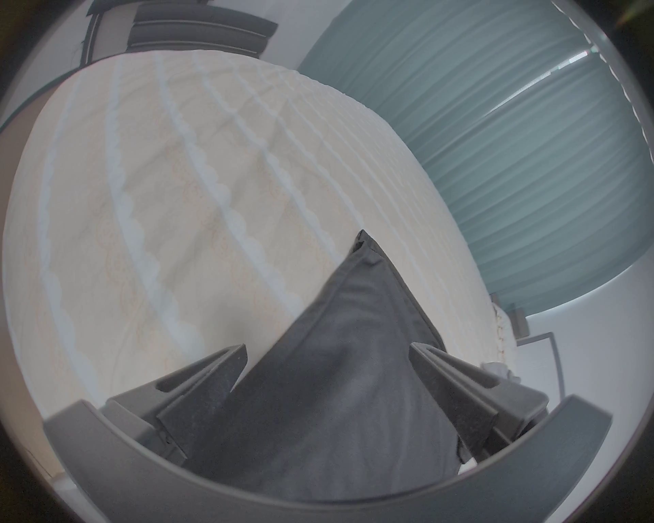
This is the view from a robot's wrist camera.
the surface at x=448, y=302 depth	0.352 metres
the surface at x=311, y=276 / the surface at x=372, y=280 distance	0.077 metres
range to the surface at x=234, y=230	0.132 metres
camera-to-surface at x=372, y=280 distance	0.200 metres
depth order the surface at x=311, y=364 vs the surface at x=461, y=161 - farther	the surface at x=461, y=161
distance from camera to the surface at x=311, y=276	0.161 metres
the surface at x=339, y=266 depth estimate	0.185 metres
